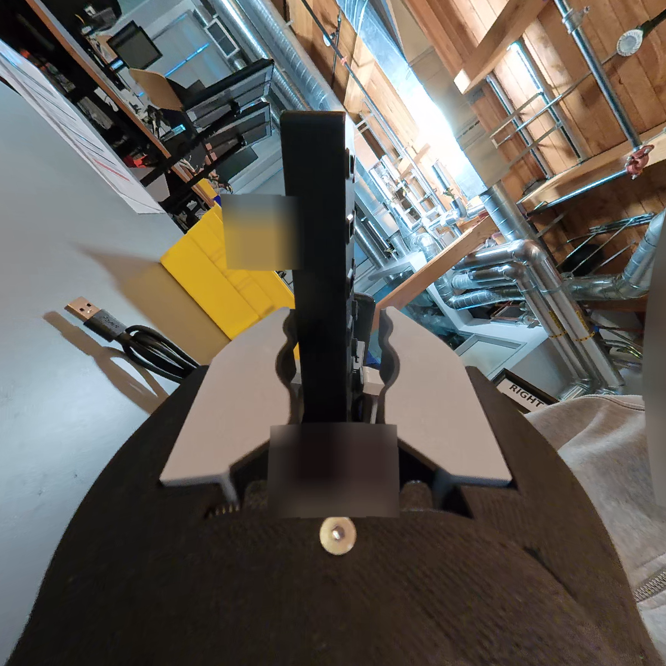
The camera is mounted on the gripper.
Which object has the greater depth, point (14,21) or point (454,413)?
Point (14,21).
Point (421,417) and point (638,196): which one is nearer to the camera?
Point (421,417).
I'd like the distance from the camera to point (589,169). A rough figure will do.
7 feet.
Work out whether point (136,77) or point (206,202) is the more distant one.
Point (206,202).
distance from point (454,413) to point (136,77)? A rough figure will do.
9 feet.
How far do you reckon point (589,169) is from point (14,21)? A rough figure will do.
12 feet.
